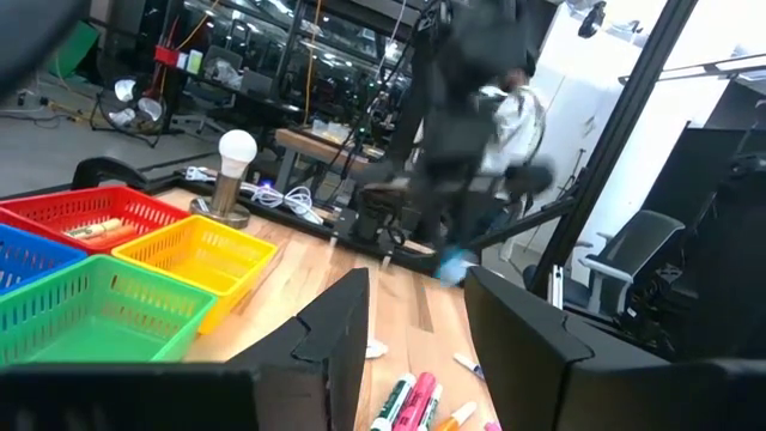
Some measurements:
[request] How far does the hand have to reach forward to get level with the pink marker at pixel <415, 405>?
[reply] About 19.0 cm
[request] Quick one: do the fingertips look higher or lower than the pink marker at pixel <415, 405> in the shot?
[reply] Higher
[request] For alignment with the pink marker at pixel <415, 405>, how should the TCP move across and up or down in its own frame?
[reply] Right 1.8 cm, down 23.8 cm
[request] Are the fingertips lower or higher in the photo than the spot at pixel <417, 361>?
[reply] Higher
